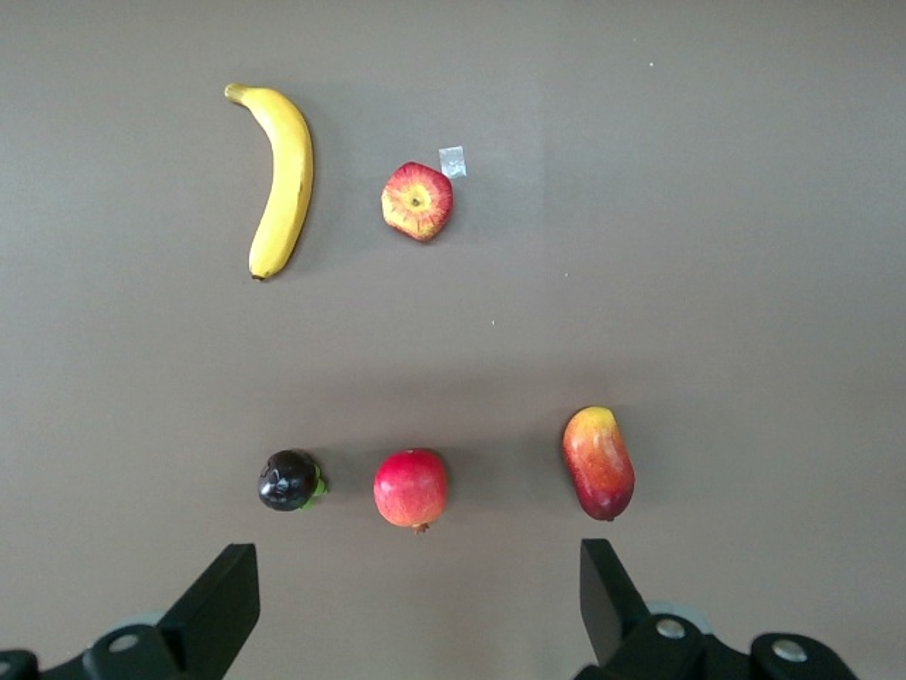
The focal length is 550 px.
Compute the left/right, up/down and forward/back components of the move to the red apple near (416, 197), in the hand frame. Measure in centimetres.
2.8 cm to the left, 17.0 cm up, 36.7 cm forward
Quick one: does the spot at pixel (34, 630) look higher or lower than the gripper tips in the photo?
lower
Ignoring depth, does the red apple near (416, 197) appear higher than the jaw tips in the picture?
yes
